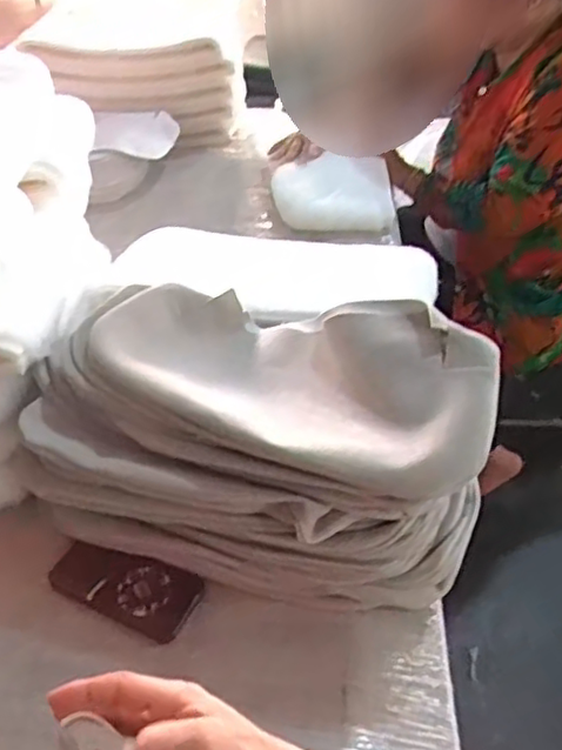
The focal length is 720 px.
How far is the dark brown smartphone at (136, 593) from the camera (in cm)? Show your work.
Opposite edges: (65, 552), (189, 615)
Real span parallel to the image plane ≈ 15.3 cm
Span in the image = √((189 - 65)² + (615 - 552)²) = 139 px
Distance = focal length · real span / span in the image = 720 · 15.3 / 139 = 79.3 cm
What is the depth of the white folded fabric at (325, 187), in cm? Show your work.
Opposite edges: (270, 192), (391, 192)
Real span parallel to the image plane ≈ 22.5 cm
Span in the image = 391 - 270 = 121 px
Distance = focal length · real span / span in the image = 720 · 22.5 / 121 = 133.9 cm
